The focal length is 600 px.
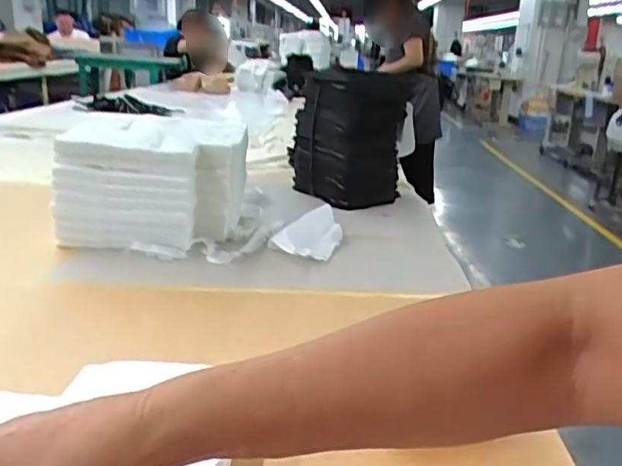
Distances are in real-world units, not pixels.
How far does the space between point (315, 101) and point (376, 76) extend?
0.475 ft

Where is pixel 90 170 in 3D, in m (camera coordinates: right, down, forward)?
(-0.286, -0.081, 0.796)

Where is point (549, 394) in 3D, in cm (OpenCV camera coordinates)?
(12.5, 8.5, 30.5)

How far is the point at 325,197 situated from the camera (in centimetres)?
108.0

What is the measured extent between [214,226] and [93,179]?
17.1 cm

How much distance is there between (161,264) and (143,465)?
539mm

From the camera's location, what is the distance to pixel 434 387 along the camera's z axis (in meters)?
0.290

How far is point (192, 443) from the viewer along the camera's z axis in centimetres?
29.2

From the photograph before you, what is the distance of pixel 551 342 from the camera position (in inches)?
11.69

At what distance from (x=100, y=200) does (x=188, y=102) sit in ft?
7.017

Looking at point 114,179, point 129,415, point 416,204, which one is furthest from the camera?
point 416,204

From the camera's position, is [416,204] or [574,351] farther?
[416,204]

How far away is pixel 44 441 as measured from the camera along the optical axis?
0.928ft

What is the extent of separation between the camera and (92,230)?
2.665ft

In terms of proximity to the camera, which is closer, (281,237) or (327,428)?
(327,428)

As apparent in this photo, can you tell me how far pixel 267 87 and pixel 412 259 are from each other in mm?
1956

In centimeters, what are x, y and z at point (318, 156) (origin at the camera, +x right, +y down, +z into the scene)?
(1.3, -13.6, 106.1)

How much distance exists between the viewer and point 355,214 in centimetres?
103.2

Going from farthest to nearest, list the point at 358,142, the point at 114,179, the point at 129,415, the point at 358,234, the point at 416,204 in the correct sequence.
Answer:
1. the point at 416,204
2. the point at 358,142
3. the point at 358,234
4. the point at 114,179
5. the point at 129,415

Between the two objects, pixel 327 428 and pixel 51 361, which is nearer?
pixel 327 428

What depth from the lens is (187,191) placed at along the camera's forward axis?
0.797 m

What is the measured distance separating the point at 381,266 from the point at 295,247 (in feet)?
0.494

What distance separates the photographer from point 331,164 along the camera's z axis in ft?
3.438
